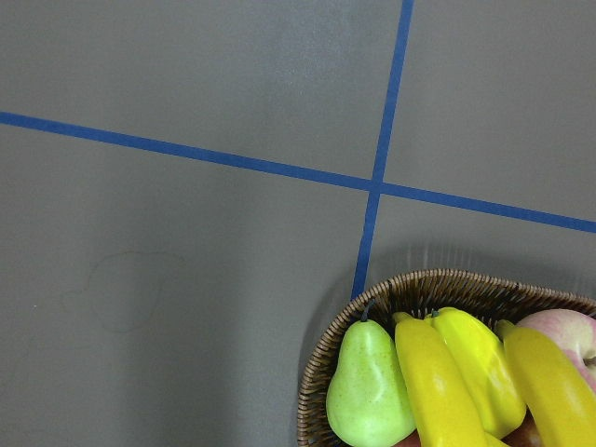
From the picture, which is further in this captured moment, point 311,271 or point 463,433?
point 311,271

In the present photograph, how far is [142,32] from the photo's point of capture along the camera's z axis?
37.4cm

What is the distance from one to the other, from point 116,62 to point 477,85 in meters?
0.32

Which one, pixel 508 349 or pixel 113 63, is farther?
pixel 113 63

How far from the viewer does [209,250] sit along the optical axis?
0.37 metres

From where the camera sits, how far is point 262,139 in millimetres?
375

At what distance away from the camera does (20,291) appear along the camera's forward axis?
360mm

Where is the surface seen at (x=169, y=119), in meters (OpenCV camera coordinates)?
(-0.112, -0.089, 0.372)

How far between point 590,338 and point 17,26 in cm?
52.2

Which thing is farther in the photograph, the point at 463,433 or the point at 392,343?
the point at 392,343

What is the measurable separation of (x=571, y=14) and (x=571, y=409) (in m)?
0.35

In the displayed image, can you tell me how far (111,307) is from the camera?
1.192 ft

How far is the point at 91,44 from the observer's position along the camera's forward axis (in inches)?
14.61

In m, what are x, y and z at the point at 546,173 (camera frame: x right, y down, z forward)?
(0.224, -0.044, 0.387)

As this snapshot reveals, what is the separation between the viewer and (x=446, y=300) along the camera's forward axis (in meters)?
0.36

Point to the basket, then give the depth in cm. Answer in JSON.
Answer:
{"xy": [438, 283], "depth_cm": 34.4}

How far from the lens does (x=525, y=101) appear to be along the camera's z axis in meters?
0.39

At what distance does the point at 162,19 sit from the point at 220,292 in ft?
0.80
